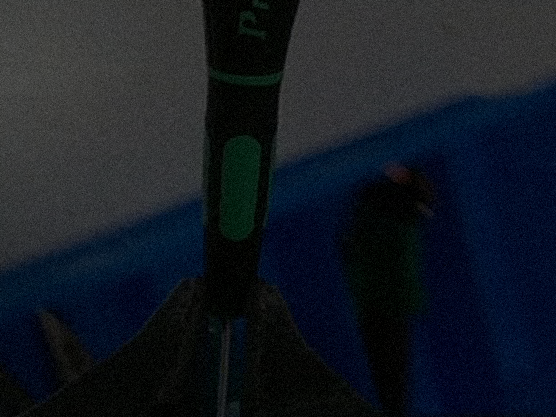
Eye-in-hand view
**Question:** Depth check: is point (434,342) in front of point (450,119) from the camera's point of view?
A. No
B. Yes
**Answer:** A.

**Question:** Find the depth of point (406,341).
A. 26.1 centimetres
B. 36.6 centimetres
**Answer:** B.

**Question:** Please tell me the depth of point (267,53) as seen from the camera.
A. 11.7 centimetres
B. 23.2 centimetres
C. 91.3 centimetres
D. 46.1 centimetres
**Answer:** A.

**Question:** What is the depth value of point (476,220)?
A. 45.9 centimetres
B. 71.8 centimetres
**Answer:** A.

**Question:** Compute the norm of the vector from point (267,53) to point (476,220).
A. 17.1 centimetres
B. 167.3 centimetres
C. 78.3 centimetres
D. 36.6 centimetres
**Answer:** D.

